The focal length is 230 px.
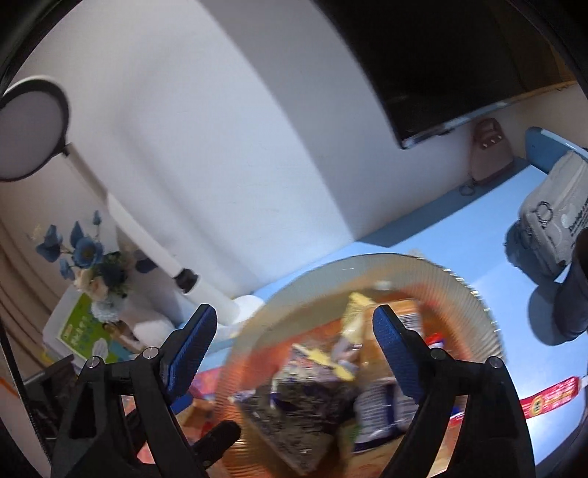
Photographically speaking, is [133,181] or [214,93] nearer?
[214,93]

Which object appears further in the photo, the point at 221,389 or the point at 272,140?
the point at 272,140

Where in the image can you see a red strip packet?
[547,400]

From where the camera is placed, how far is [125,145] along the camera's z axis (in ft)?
0.81

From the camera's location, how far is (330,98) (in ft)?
0.77

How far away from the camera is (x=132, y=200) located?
0.30m

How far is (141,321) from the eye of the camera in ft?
1.29

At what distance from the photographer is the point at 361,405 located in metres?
0.14

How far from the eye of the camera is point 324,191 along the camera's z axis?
1.027 feet

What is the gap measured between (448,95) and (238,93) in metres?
0.24

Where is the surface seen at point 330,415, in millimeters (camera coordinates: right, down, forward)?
(34, 145, 154)

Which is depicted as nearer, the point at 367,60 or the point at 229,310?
the point at 367,60

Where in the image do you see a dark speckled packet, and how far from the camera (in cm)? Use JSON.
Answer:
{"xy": [304, 400], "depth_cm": 16.8}

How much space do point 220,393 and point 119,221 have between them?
255mm

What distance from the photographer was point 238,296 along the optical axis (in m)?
0.44

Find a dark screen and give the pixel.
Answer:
(441, 55)

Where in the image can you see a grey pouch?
[554, 217]

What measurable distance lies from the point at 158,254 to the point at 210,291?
0.10 meters

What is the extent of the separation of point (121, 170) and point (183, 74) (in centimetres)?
17.8

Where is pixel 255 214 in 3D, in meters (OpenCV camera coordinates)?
(-0.052, -0.048, 0.332)

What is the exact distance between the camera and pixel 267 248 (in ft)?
1.21

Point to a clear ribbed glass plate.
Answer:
(474, 309)
